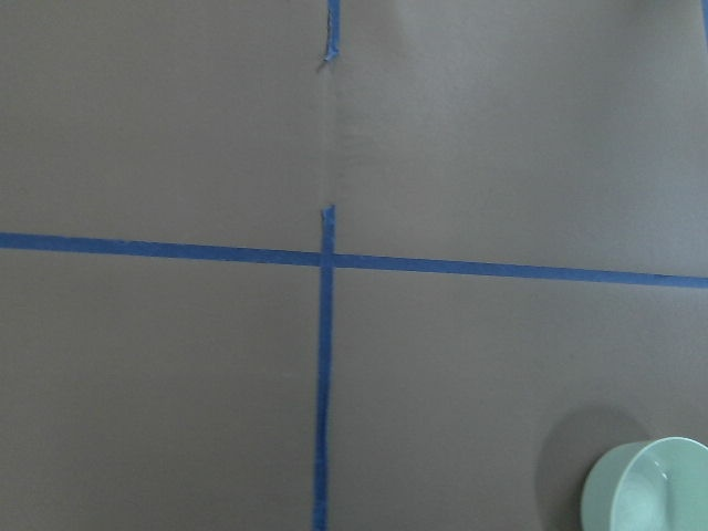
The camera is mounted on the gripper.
Query: Please report the distance between the lens and the point at [59, 393]. Give it in cm. A rough figure will do. Answer in a sentence.
Result: The z-distance from the camera to the point at [59, 393] is 30 centimeters.
Query: Please tell me the depth of the point at [313, 40] as seen from the camera. Give it in cm. A rough figure will do. Answer in a sentence.
Result: The point at [313, 40] is at a depth of 39 centimeters.
Query: In this picture, how far from the camera is the point at [314, 122]? Give it in cm. A rough figure will do. Answer in a sentence.
Result: From the viewpoint of this photo, the point at [314, 122] is 38 centimeters away.
Query: What distance is the point at [670, 313] from the camera at? Give it in cm. A rough figure will do. Answer in a sentence.
Result: The estimated depth of the point at [670, 313] from the camera is 45 centimeters.
Query: I want to know how far the point at [534, 133] is from the camera. Give it in cm. A rough figure will do. Answer in a sentence.
Result: The photo places the point at [534, 133] at a depth of 43 centimeters.
Query: Report the depth value at the point at [325, 120]. Give it in cm. A rough figure will do. Answer in a sentence.
Result: The camera's distance to the point at [325, 120] comes out to 38 centimeters.
Query: What distance separates the point at [208, 256] from the camera? Give it in cm. A rough figure will do. Answer in a sentence.
Result: Seen from the camera, the point at [208, 256] lies at a depth of 34 centimeters.
Query: Can you measure the point at [534, 133] to the point at [59, 393]? Give it in cm. A rough figure will do. Answer in a sentence.
Result: A string stretched from the point at [534, 133] to the point at [59, 393] would measure 40 centimeters.
